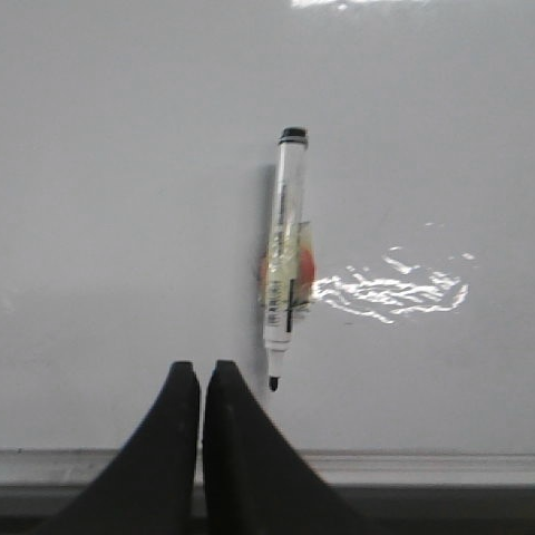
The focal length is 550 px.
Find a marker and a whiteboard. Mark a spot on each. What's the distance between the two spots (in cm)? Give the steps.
Marker: at (283, 244), depth ≈ 29.8 cm
Whiteboard: at (60, 162), depth ≈ 32.4 cm
Offset across the image ≈ 13.6 cm
Depth offset = 32.4 - 29.8 = 2.6 cm
Total distance = √(offset across the image² + depth offset²) = √(13.6² + 2.6²) = 13.8 cm
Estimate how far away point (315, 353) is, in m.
0.305
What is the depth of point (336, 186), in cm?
31.6
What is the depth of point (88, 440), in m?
0.303
